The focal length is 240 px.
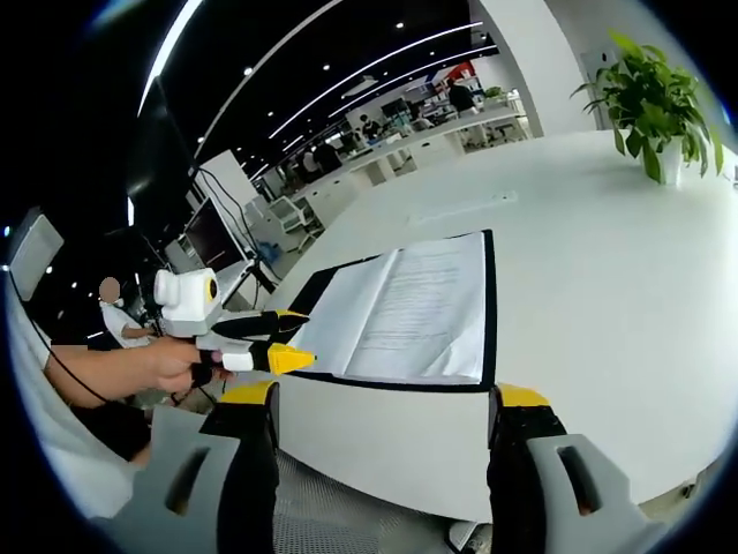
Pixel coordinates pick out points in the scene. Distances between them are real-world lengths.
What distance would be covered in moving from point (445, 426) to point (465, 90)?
191.02 inches

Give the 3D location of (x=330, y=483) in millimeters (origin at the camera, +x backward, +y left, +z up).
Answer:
(-216, 59, -242)

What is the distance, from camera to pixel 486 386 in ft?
0.73

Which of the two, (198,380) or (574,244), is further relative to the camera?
(574,244)

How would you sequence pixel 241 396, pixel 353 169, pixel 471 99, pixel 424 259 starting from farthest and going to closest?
pixel 471 99, pixel 353 169, pixel 424 259, pixel 241 396

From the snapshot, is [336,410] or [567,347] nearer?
[567,347]

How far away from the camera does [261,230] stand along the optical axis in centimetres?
365.8

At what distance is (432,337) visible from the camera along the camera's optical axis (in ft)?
0.98

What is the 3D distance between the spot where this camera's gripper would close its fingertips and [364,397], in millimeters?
187

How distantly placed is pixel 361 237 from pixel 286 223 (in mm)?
2970

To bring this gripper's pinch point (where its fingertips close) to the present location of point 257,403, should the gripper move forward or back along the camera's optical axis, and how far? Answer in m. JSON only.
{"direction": "back", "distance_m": 0.056}

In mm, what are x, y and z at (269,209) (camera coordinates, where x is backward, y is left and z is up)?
(-3316, 1664, 1104)

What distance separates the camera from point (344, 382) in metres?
0.33

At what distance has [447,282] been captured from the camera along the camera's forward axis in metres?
0.37

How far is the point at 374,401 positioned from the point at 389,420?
0.124 ft

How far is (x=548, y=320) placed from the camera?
0.778 feet

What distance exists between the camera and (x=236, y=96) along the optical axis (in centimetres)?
230.3

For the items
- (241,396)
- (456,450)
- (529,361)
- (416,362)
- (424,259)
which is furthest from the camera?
(424,259)

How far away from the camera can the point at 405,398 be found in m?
0.26

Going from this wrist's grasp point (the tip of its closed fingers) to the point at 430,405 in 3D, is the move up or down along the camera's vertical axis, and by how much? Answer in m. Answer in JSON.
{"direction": "down", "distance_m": 0.074}

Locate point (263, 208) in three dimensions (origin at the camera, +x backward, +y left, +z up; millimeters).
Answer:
(-3494, 1864, 1194)

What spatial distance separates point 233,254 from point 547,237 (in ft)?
2.62

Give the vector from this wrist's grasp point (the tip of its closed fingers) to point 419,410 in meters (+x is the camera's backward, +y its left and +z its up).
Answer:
(-0.116, -0.040, -0.080)

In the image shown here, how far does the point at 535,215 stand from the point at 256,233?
4197 millimetres

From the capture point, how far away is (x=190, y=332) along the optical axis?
0.20 metres

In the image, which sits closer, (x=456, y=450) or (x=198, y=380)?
(x=456, y=450)

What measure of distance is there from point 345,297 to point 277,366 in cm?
28.2
